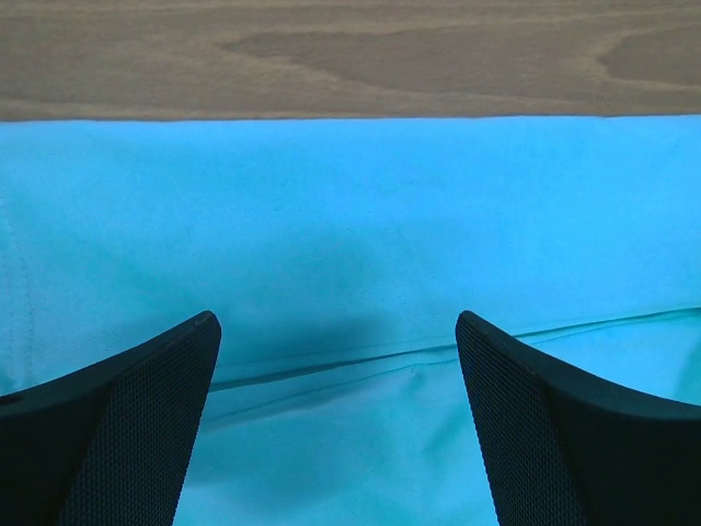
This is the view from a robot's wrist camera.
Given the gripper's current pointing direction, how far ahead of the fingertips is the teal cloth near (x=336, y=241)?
About 4.6cm along the axis.
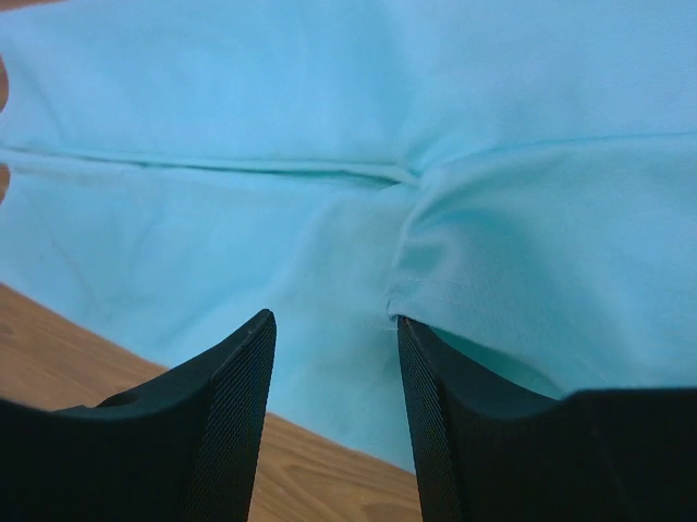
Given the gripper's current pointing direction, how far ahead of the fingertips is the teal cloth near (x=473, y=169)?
About 3.1cm along the axis.
